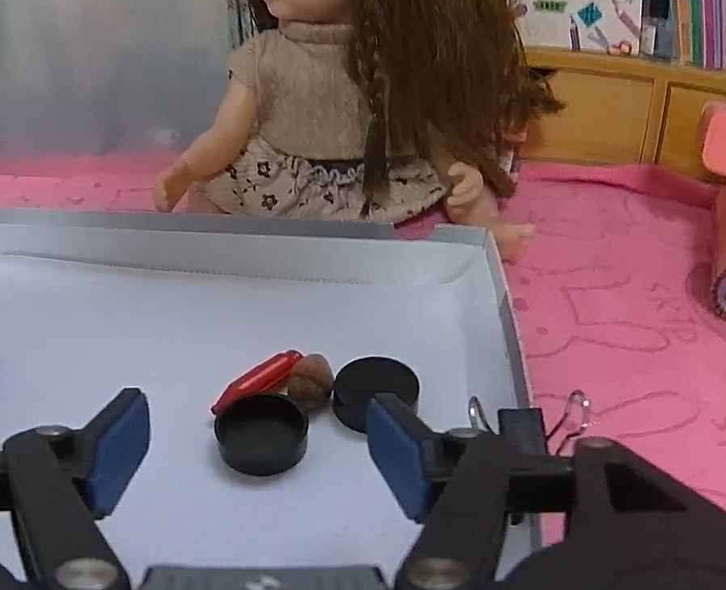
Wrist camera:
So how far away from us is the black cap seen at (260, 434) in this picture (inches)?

roughly 8.2 in

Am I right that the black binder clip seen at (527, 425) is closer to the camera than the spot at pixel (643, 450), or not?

yes

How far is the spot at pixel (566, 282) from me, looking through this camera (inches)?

roughly 12.4 in

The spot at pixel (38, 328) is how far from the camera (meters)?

roughly 0.264 m

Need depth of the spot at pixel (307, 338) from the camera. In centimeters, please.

roughly 26.8 cm

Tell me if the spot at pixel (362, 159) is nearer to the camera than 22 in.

yes

